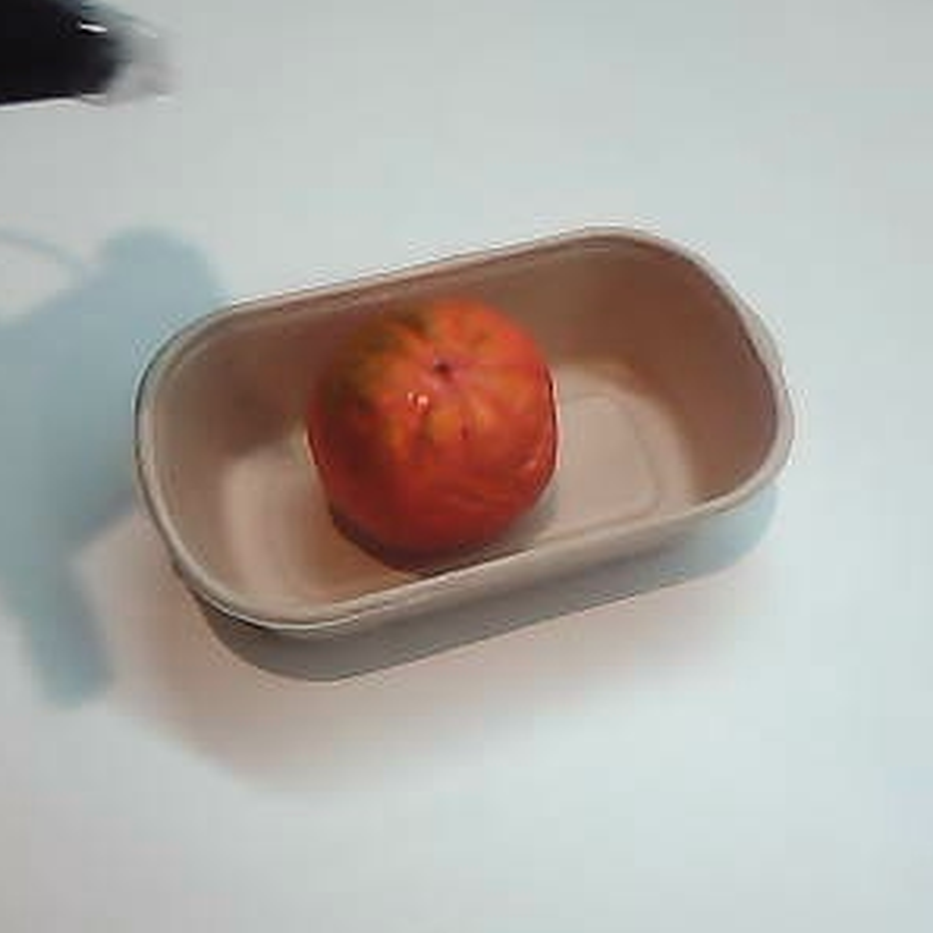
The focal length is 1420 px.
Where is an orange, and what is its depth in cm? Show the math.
Location: (428, 425)
Endpoints: (311, 464), (557, 399)
Size in pixels = √((557 - 311)² + (464 - 399)²) = 254 px
Actual size ≈ 7.4 cm
Depth = focal length · actual size / size in pixels = 1420 · 7.4 / 254 = 41.4 cm
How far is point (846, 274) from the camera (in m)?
0.520
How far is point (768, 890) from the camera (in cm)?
39.3
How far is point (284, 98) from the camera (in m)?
0.560
